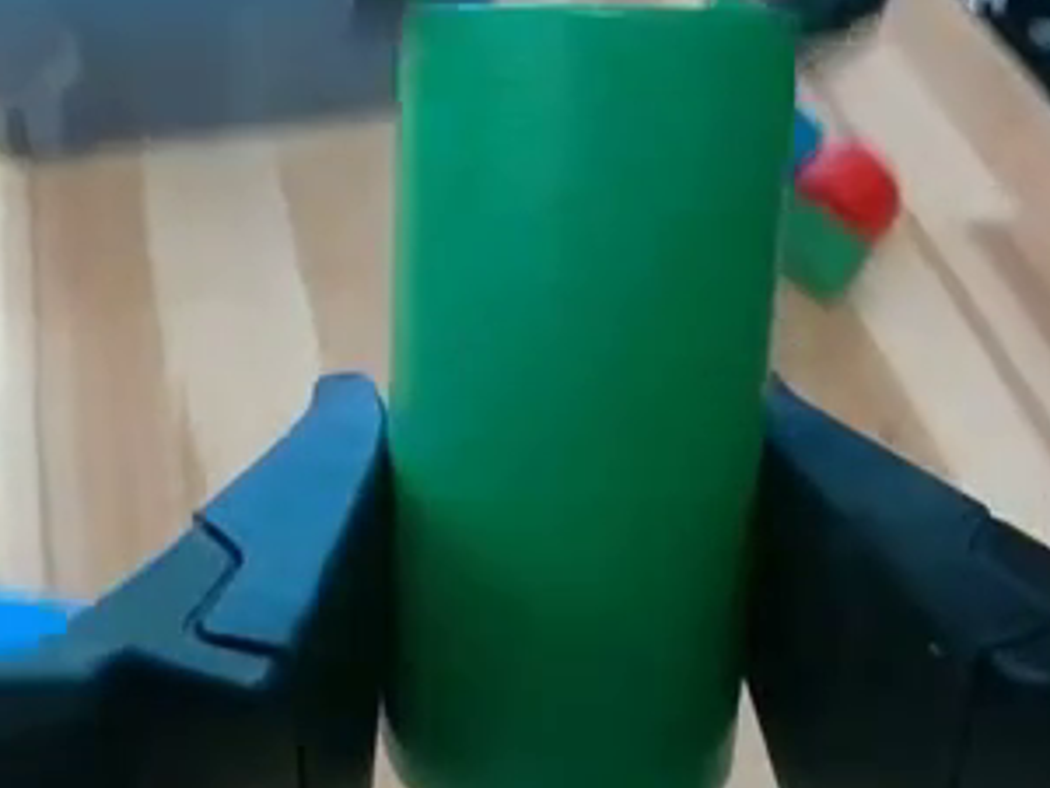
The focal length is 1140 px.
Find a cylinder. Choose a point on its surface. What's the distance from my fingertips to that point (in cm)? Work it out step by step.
Where the fingertips would meet: at (546, 437), depth: about 11.0 cm
Cylinder: at (589, 369), depth: about 7.8 cm
Ahead = object depth - fingertip depth = 7.8 - 11.0 = -3.2 cm
Right of the fingertips: about 0.0 cm
Down from the fingertips: about -1.0 cm
Distance = sqrt(ahead^2 + right^2 + down^2) = sqrt((-3.2)^2 + 0.0^2 + (-1.0)^2) = 3.4 cm
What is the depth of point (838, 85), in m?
0.449
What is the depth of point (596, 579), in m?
0.080
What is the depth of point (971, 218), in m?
0.406
